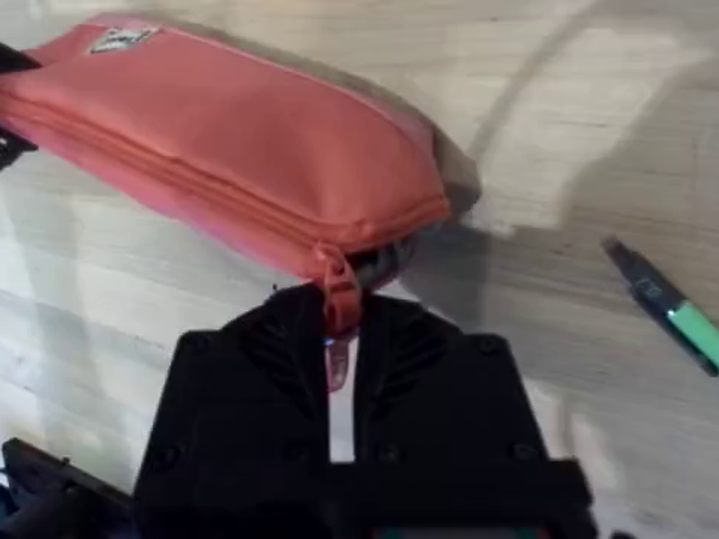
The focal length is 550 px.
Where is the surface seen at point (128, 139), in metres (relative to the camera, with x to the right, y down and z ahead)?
(-0.086, -0.048, 0.200)

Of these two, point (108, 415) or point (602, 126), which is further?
point (108, 415)

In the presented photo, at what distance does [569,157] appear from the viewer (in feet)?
0.74

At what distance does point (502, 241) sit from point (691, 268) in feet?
0.24

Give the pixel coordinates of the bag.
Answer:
[228, 135]

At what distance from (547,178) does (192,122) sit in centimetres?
14.5

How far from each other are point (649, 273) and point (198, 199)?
17.8 centimetres

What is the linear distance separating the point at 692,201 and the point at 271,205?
159 mm

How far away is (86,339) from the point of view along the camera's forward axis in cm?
40.5

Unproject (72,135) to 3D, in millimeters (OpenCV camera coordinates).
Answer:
(-112, -53, 210)

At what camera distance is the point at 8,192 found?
1.298 ft

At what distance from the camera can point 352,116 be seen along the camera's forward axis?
0.22 metres

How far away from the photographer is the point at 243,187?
0.645 ft

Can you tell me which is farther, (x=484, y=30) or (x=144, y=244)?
(x=144, y=244)

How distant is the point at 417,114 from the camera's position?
0.25 meters

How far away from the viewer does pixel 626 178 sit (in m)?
0.22

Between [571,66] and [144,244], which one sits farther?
[144,244]

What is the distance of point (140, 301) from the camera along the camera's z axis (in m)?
0.37
